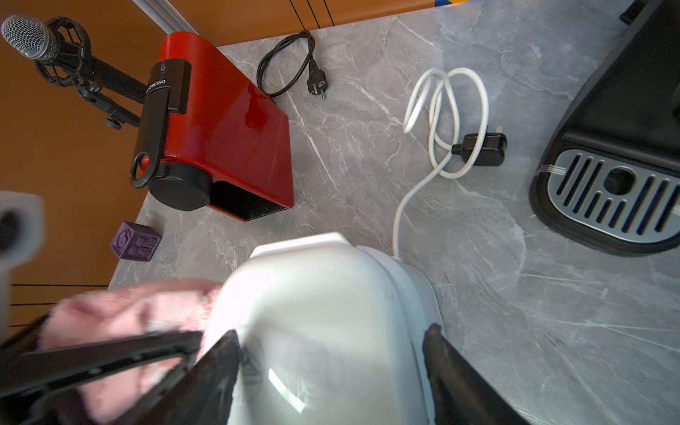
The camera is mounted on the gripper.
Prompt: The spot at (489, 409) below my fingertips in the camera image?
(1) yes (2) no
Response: (1)

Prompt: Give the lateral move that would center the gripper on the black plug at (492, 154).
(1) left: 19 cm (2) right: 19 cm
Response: (2)

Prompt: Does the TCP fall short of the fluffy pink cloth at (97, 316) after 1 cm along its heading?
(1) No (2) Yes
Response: (2)

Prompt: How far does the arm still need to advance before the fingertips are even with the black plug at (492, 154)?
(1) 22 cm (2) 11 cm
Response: (1)

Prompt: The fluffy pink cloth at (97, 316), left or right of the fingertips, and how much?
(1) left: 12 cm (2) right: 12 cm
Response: (1)

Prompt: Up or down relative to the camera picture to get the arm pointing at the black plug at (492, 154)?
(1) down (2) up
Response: (2)

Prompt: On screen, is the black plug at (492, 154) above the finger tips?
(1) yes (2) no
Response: (1)

